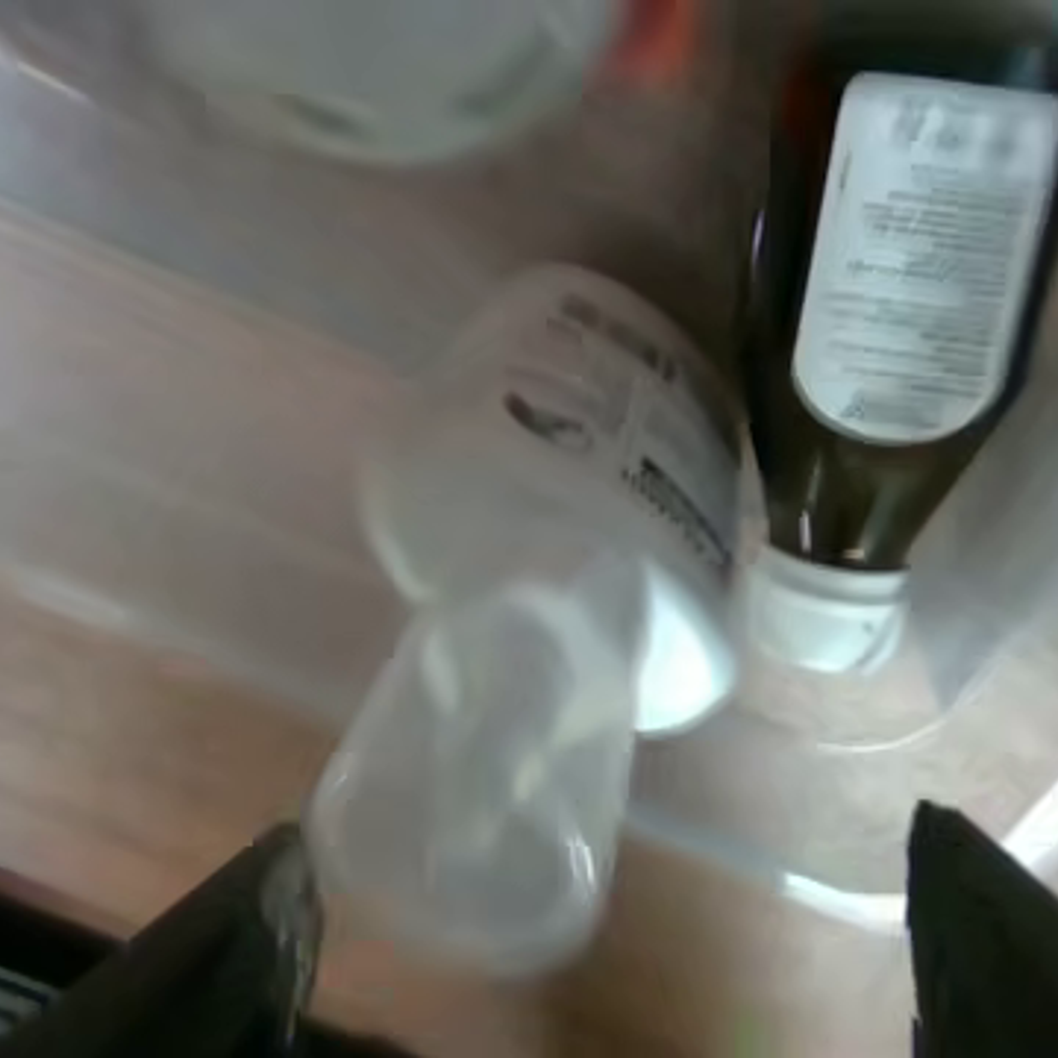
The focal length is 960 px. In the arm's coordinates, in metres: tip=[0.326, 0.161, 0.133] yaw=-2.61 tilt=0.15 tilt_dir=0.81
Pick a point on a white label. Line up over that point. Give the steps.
White label: pixel (906, 295)
Spot straight below the gripper: (617, 647)
Error right in the image ≈ 0.041 m
Error up in the image ≈ 0.038 m
Image right, in the arm's axes = (cos(yaw), sin(yaw)) = (cos(-2.61), sin(-2.61)) = (-0.862, -0.507)
Image up, in the arm's axes = (-sin(yaw), cos(yaw)) = (0.507, -0.862)
Move = error right × image right + error up × image up = 0.041 × (-0.862, -0.507) + 0.038 × (0.507, -0.862) = (-0.016, -0.054) m
Target = tip + move = (0.326, 0.161) + (-0.016, -0.054) = (0.310, 0.107) m
Length of the move = √((-0.016)² + (-0.054)²) = 0.056 m
Lined up to begin with (within 0.02 m)? 0.056 ≥ 0.02, so no
